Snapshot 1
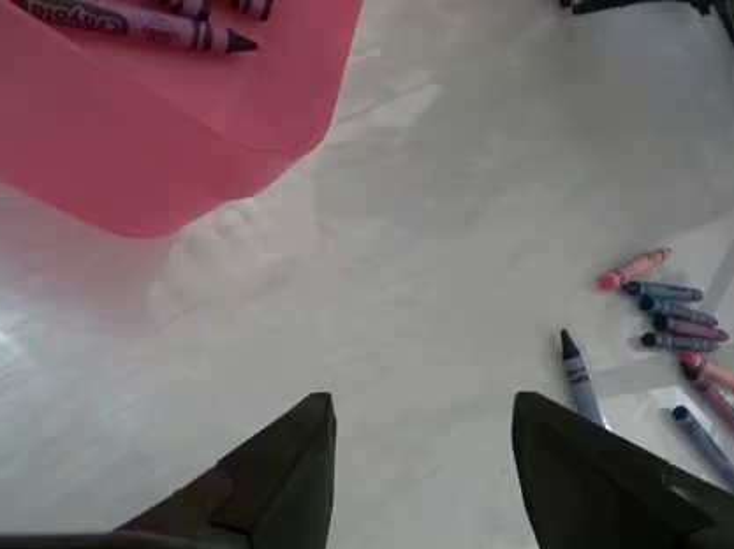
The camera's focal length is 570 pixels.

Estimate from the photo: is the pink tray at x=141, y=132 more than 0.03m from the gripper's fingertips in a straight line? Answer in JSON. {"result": true}
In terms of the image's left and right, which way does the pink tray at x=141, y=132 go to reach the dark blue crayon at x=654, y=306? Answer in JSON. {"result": "right"}
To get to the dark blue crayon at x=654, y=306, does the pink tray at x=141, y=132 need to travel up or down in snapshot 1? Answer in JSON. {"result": "down"}
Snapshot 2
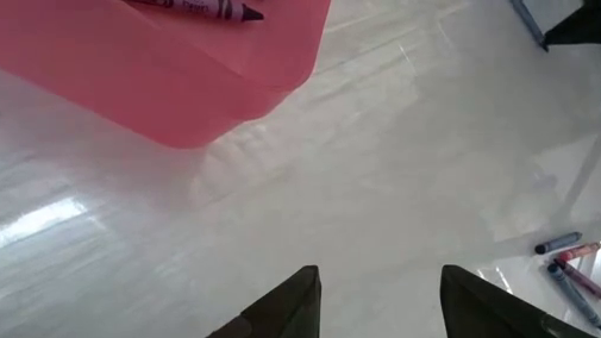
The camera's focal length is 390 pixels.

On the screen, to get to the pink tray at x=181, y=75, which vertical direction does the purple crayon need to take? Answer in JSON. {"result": "up"}
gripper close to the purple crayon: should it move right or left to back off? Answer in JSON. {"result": "left"}
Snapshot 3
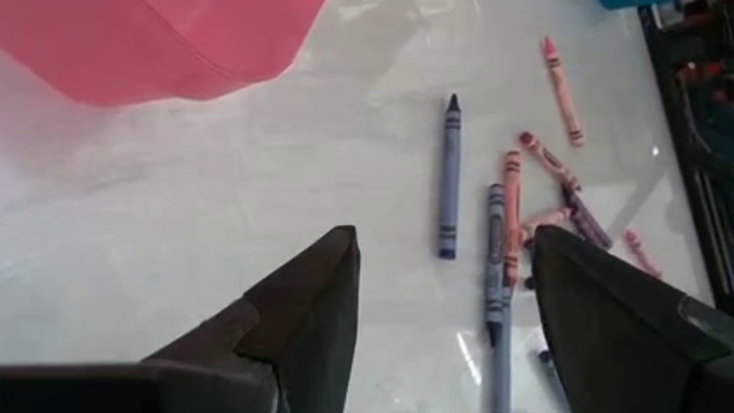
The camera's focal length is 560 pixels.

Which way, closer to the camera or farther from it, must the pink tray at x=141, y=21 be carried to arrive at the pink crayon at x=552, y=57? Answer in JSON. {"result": "farther"}
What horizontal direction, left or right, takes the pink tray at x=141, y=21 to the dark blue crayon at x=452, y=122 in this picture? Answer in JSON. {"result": "right"}
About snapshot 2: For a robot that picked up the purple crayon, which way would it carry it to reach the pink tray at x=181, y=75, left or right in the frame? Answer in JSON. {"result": "left"}
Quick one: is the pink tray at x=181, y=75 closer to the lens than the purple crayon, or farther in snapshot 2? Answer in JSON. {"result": "closer"}
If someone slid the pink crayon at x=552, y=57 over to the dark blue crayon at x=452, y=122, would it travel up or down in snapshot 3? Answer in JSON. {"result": "down"}
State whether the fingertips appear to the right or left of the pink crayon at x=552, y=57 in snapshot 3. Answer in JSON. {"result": "left"}
